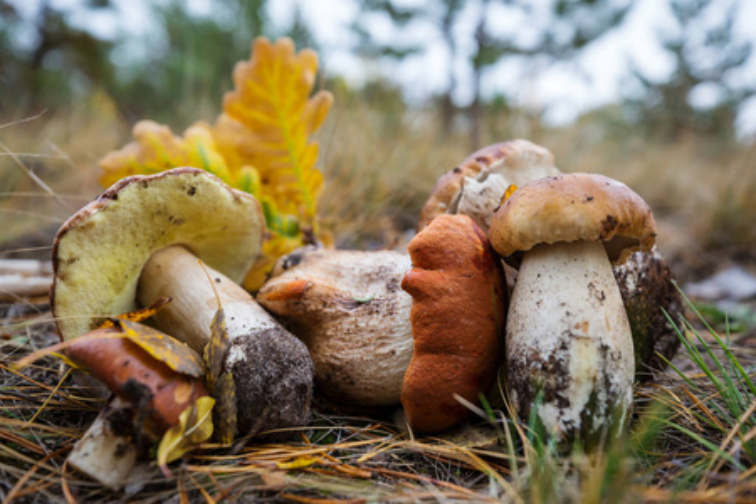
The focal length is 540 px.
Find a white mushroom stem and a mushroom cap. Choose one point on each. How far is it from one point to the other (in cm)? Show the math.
White mushroom stem: at (570, 340), depth ≈ 21.5 cm
Mushroom cap: at (141, 232), depth ≈ 24.6 cm
Difference in the image plane ≈ 18.8 cm
Depth difference = 24.6 - 21.5 = 3.1 cm
Straight-line distance = sqrt(difference in the image plane^2 + depth difference^2) = sqrt(18.8^2 + 3.1^2) = 19.1 cm
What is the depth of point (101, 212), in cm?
22.1
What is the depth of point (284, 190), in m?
0.365
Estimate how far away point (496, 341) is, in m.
0.236
